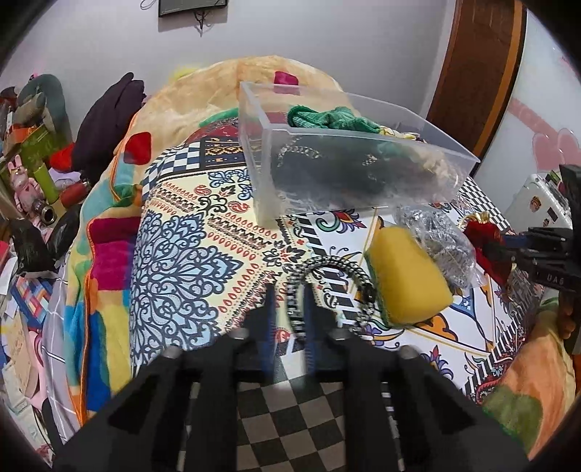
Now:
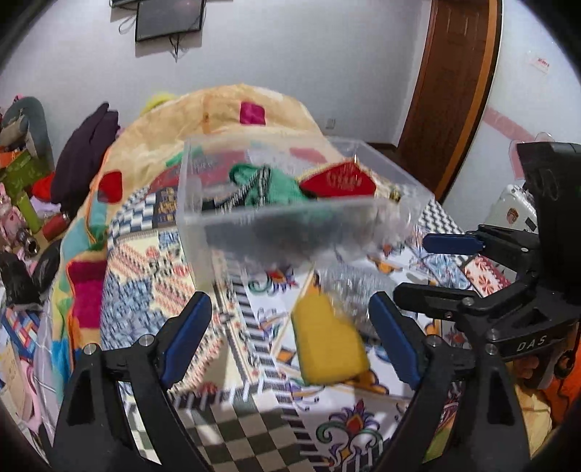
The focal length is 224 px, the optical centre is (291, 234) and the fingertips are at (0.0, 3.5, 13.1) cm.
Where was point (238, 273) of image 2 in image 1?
[303, 211]
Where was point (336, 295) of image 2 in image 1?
[411, 231]
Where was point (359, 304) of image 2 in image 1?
[437, 238]
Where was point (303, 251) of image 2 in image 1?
[364, 197]
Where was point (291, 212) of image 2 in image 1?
[368, 138]
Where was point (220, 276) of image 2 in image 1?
[284, 213]
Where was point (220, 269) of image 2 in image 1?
[283, 206]
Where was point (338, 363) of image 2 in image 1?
[427, 293]
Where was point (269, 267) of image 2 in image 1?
[333, 208]
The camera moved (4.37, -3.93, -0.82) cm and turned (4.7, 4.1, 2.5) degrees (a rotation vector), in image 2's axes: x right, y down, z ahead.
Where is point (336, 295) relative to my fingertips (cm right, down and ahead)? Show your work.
In image 1: (411, 231)
Lens distortion: too large to triangulate
Depth ≈ 15.2 cm
Right of the camera ≈ 3.2 cm
Down from the camera ≈ 4.3 cm
From the fingertips = (right, down, depth) − fingertips = (3.2, 4.3, 15.2) − (0.0, 3.5, 13.1) = (3.2, 0.8, 2.1) cm
Would closing now pinch that exact spot? no
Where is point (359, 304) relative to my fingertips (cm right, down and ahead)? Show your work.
In image 1: (437, 238)
Lens distortion: too large to triangulate
Depth ≈ 14.3 cm
Right of the camera ≈ 4.7 cm
Down from the camera ≈ 4.8 cm
From the fingertips = (right, down, depth) − fingertips = (4.7, 4.8, 14.3) − (0.0, 3.5, 13.1) = (4.7, 1.3, 1.2) cm
Would closing now pinch that exact spot? maybe
